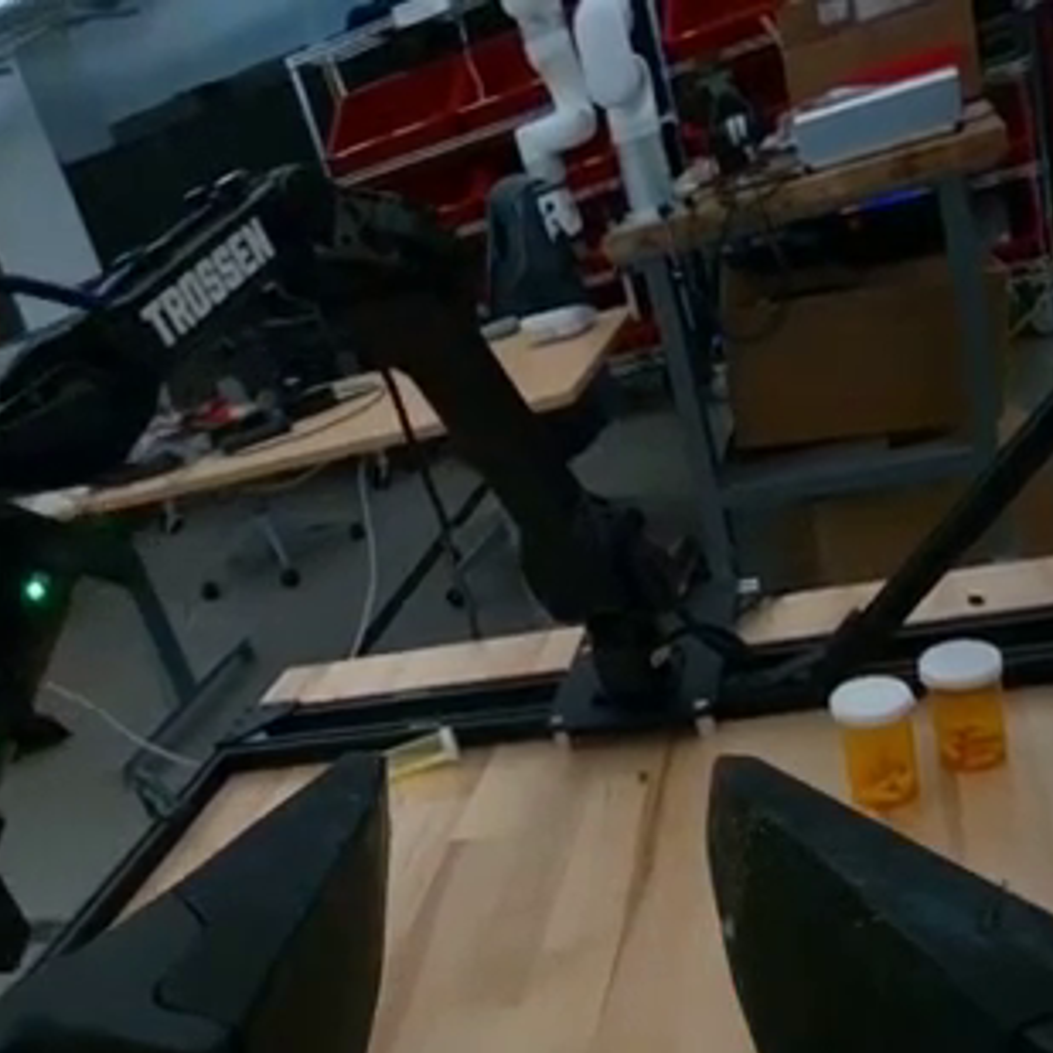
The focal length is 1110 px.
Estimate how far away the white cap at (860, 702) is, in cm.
63.6
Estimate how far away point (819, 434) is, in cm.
241.5
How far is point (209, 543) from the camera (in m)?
4.655
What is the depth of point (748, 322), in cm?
235.7
